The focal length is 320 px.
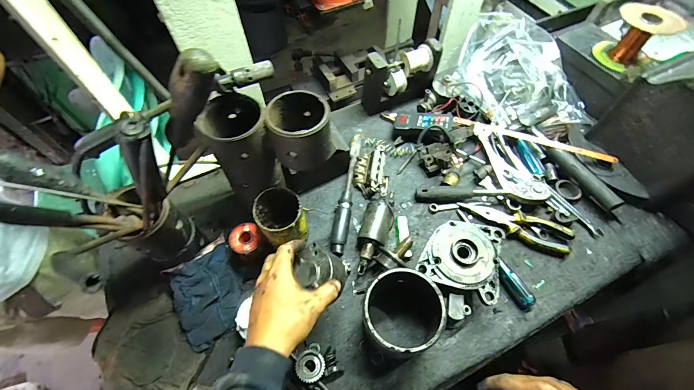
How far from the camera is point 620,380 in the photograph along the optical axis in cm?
77.6

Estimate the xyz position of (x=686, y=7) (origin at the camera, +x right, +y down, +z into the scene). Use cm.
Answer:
(99.0, -54.9, 92.5)

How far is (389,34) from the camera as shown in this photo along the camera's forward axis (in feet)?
3.721

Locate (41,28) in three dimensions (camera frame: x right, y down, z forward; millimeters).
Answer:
(-334, -182, 346)

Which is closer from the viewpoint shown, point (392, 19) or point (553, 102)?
point (553, 102)

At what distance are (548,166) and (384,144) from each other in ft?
1.098

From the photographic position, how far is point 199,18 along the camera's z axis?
57.8 centimetres

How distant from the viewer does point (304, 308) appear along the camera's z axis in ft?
1.221

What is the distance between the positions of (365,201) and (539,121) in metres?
0.411

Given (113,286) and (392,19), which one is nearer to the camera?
(113,286)

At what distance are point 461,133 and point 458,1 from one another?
1.353 ft

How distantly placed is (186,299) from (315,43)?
2269 millimetres

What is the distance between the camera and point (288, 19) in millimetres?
2214

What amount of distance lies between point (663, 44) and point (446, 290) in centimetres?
85.9

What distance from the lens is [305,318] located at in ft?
1.213

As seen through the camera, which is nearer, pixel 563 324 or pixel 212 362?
pixel 212 362

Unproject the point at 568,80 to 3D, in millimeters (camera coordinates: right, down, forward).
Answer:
(460, -238, 659)

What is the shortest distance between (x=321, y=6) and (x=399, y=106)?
0.318 m

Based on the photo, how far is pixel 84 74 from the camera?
15.85 inches

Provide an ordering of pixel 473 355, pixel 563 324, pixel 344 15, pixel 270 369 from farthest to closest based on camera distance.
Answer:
pixel 344 15 > pixel 563 324 > pixel 473 355 > pixel 270 369

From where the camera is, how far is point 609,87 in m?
0.597

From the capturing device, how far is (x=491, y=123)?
2.285 feet

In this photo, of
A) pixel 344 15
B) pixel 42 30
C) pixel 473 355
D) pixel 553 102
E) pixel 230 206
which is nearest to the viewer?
pixel 42 30
